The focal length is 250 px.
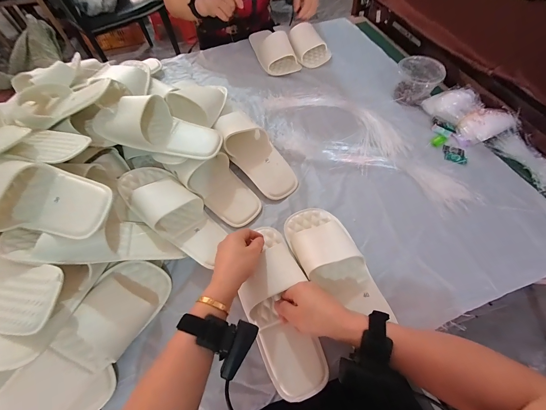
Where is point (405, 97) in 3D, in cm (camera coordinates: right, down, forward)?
(35.2, -28.6, 65.8)

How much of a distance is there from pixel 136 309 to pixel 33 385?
0.171m

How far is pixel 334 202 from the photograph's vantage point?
0.531 m

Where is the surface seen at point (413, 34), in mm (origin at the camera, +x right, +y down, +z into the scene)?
(440, -533, 777)

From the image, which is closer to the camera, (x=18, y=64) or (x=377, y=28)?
(x=377, y=28)

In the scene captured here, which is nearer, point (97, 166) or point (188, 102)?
point (97, 166)

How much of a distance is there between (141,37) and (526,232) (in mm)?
2714

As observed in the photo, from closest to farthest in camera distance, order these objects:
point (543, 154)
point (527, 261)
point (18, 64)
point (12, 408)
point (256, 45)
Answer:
point (12, 408) < point (527, 261) < point (543, 154) < point (256, 45) < point (18, 64)

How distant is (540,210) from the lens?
50.2 centimetres

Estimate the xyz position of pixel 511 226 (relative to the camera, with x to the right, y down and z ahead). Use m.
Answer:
(0.477, 0.044, 0.497)

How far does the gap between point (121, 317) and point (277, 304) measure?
0.239 m

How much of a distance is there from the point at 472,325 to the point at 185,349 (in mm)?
1206

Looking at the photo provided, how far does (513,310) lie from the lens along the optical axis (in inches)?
39.59

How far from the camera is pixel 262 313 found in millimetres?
424

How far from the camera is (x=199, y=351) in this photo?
29.4cm

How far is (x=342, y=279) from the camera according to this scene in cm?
43.8

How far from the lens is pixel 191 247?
0.464 meters

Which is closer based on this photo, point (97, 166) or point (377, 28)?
point (97, 166)

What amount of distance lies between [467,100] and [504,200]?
25.8cm

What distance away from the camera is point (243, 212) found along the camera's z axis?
521mm

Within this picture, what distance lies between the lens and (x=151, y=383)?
26.2 centimetres

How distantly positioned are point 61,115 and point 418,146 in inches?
30.63

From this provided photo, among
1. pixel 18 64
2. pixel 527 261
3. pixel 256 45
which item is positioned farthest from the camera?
pixel 18 64
